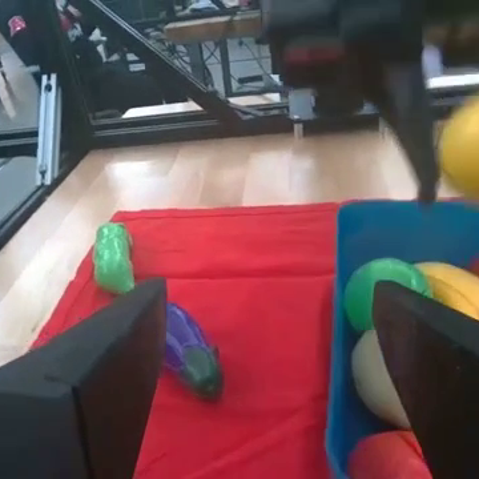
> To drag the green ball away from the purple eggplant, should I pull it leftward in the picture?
No
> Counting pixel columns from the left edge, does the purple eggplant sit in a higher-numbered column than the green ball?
No
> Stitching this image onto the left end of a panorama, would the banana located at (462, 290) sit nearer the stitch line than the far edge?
Yes
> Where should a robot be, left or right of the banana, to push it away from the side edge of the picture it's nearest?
Right
